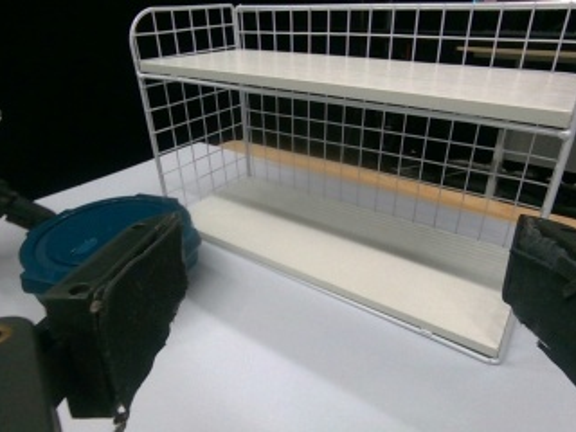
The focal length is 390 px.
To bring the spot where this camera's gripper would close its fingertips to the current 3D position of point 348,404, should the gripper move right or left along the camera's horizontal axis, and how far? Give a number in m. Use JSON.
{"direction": "right", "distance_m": 0.030}

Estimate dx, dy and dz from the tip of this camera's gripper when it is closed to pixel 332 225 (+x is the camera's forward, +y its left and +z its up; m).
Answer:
(0.357, -0.040, -0.005)

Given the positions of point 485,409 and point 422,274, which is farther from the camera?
point 422,274

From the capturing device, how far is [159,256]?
0.08m

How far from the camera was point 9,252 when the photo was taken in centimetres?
46.9

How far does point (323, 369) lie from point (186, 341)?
0.393ft

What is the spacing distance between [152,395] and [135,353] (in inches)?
10.02

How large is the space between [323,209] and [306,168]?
16.9cm

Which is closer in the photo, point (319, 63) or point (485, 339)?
point (485, 339)

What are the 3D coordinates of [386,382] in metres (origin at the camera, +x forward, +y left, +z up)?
(0.292, -0.075, -0.126)

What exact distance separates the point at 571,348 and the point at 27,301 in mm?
447

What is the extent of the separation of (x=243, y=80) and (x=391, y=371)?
268mm

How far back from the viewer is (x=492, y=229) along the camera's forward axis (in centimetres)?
46.6

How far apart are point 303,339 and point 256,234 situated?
15.8 cm

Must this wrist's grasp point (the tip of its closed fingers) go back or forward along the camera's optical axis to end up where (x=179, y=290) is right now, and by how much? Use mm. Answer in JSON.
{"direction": "back", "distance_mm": 21}

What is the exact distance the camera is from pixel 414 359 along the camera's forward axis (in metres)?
0.31

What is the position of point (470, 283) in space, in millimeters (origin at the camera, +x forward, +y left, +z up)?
(365, -175, -64)

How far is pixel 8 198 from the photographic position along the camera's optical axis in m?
0.40

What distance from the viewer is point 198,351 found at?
32.8 cm

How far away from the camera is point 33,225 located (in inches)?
15.81

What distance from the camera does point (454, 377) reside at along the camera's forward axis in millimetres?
293

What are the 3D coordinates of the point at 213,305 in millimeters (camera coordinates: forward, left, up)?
(377, 71, -85)

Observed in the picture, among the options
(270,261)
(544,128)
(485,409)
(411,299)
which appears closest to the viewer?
(544,128)

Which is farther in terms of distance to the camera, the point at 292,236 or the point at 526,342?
the point at 292,236

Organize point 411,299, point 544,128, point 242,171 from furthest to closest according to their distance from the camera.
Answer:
point 242,171
point 411,299
point 544,128

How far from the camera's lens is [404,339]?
12.94 inches

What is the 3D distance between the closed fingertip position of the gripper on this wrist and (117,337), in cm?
6.3
